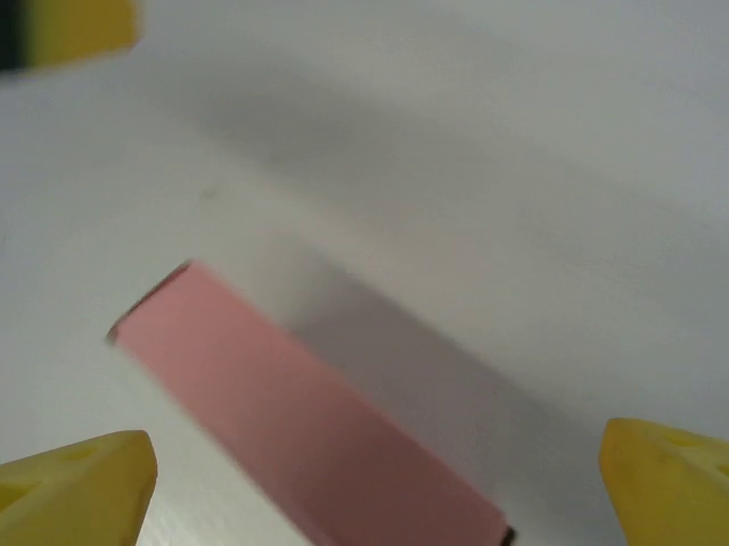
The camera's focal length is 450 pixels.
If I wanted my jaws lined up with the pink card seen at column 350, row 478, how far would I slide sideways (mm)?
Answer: left by 6
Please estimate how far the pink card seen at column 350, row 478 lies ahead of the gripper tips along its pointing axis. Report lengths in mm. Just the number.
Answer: 22
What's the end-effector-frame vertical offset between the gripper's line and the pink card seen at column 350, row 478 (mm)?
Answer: down by 39
